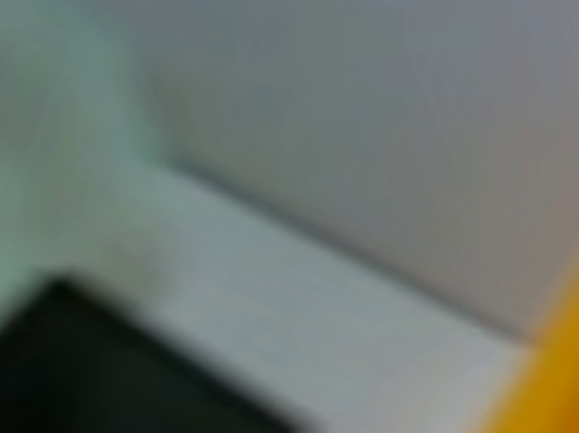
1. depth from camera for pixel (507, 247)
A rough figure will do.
about 440 millimetres
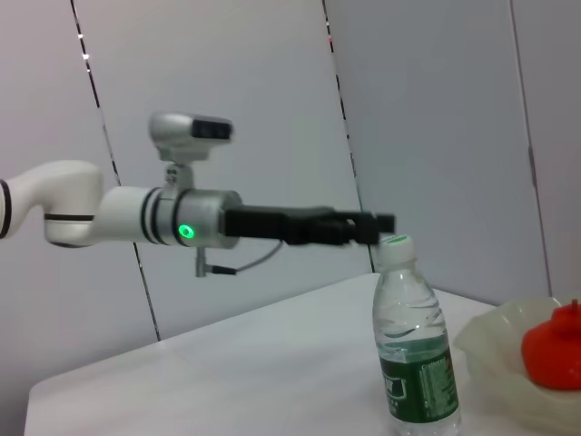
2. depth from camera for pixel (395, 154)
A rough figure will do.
about 881 millimetres
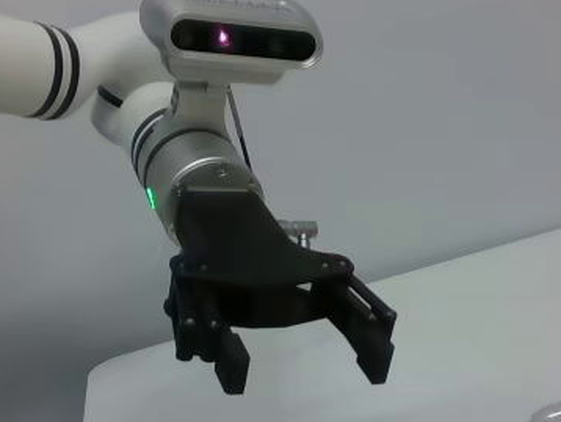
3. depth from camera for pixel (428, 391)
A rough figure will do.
about 671 millimetres
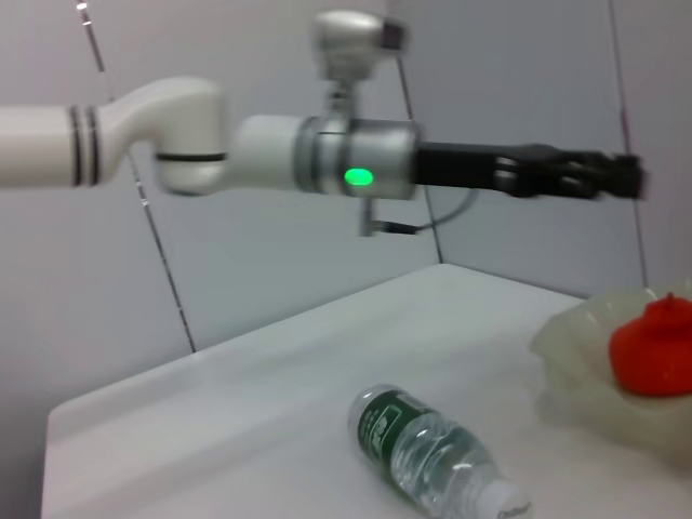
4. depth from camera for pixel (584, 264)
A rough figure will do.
about 743 millimetres
